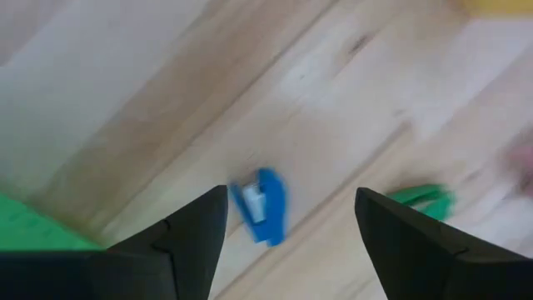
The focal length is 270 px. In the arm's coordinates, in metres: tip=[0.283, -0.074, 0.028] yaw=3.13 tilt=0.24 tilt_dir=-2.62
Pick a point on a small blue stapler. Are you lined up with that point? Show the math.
Small blue stapler: at (266, 205)
Going straight down, the gripper lands at: (274, 174)
Offset right in the image ≈ -0.006 m
Offset up in the image ≈ -0.014 m
Image right, in the arm's axes = (cos(yaw), sin(yaw)) = (cos(3.13), sin(3.13)) = (-1.000, 0.012)
Image up, in the arm's axes = (-sin(yaw), cos(yaw)) = (-0.012, -1.000)
Move = offset right × image right + offset up × image up = -0.006 × (-1.000, 0.012) + (-0.014) × (-0.012, -1.000) = (0.006, 0.014) m
Target = tip + move = (0.283, -0.074) + (0.006, 0.014) = (0.289, -0.060) m
Length of the move = √(0.006² + 0.014²) = 0.015 m
Lined up (within 0.02 m)? 0.015 < 0.02, so yes
